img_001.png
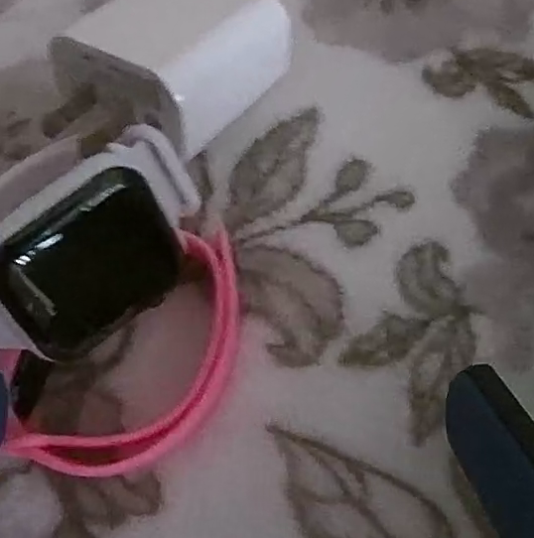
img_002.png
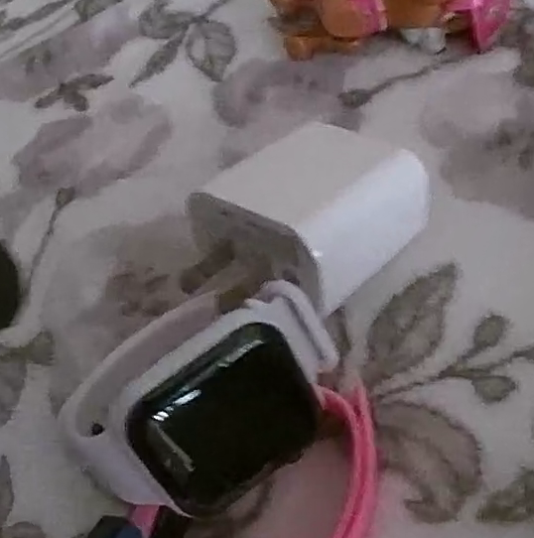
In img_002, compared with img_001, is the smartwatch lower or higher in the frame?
lower
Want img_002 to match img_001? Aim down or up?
down
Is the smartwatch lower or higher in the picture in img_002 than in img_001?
lower
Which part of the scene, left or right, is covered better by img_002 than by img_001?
left
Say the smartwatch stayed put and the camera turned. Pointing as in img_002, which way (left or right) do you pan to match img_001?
right
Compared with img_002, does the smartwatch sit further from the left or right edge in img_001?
right
